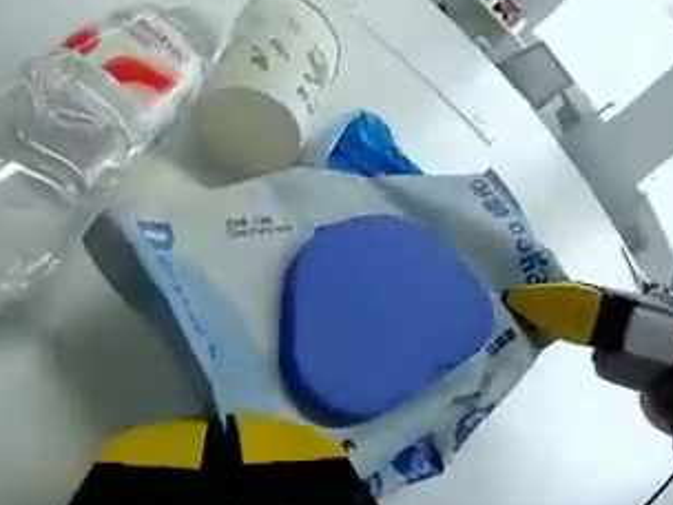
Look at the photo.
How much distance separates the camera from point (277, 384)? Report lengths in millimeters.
141 millimeters
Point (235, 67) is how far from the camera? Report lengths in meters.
0.195 meters
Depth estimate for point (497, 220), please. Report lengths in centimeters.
23.2 centimeters
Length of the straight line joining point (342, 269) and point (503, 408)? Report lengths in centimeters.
22.1 centimeters
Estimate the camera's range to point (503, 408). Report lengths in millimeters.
318 millimeters
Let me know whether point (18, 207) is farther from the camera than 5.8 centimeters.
Yes
